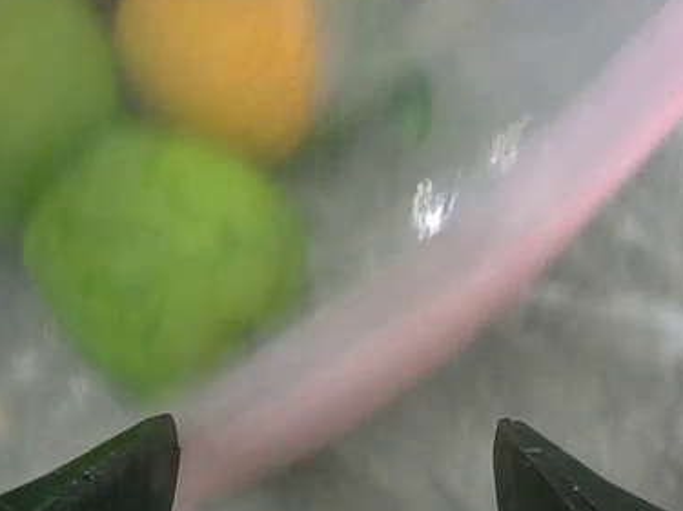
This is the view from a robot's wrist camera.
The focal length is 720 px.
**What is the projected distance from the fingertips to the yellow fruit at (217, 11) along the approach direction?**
Projected onto the approach axis, the distance from the fingertips to the yellow fruit at (217, 11) comes to 0.096 m.

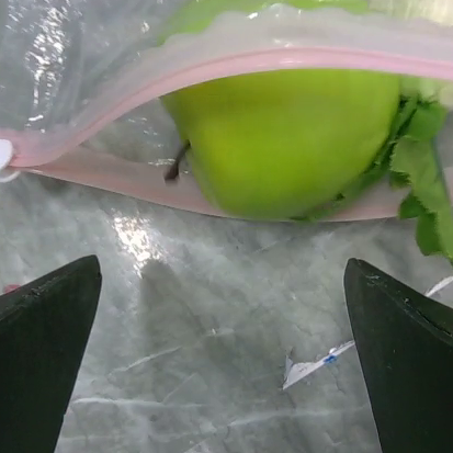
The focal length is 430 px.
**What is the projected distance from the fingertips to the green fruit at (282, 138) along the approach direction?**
Projected onto the approach axis, the distance from the fingertips to the green fruit at (282, 138) comes to 0.017 m.

